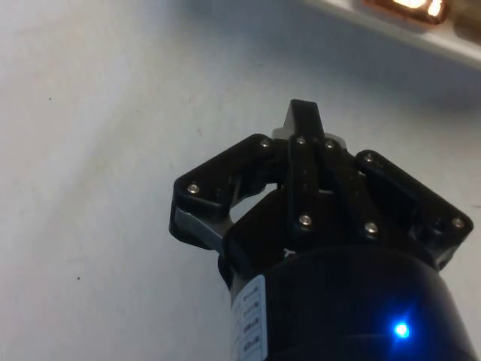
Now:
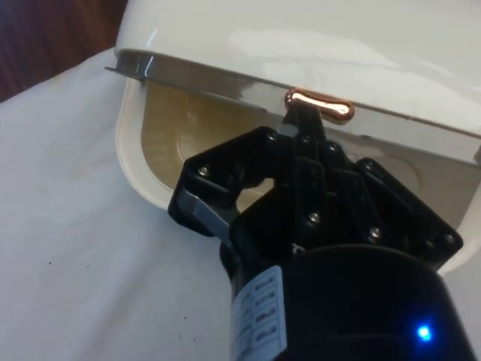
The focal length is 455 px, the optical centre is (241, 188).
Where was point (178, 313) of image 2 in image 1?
[178, 174]
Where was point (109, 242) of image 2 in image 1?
[78, 60]
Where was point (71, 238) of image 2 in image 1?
[20, 50]
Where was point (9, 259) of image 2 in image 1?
out of view
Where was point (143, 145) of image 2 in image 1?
out of view
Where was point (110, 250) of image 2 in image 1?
[80, 73]
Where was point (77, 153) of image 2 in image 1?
out of view
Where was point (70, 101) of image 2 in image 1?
out of view
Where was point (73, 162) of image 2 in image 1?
out of view
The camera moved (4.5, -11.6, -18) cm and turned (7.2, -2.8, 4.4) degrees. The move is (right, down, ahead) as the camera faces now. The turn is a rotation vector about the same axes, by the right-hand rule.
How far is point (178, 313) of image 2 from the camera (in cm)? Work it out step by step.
Same point in image 1: (178, 174)
Lens distortion: small
With the camera's turn undone = (178, 174) rotated by (-7.2, 2.8, -4.4) degrees = (202, 235)
Shift in y = 235 - 313 = -78 px
Pixels from centre = 235 - 188 = 47 px
Depth = (focal length × move down - pixels from centre × move ahead) / shift = (455 × (-11.6) - 47 × (-18)) / (-78) = (-5278 - (-846)) / (-78) = -4432 / (-78) = 56.8 cm
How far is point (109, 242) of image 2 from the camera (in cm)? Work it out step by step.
Same point in image 1: (78, 60)
Lens distortion: small
With the camera's turn undone = (78, 60) rotated by (-7.2, 2.8, -4.4) degrees = (100, 133)
Shift in y = 133 - 242 = -109 px
Pixels from centre = 133 - 188 = -55 px
Depth = (focal length × move down - pixels from centre × move ahead) / shift = (455 × (-11.6) - (-55) × (-18)) / (-109) = (-5278 - 990) / (-109) = -6268 / (-109) = 57.5 cm
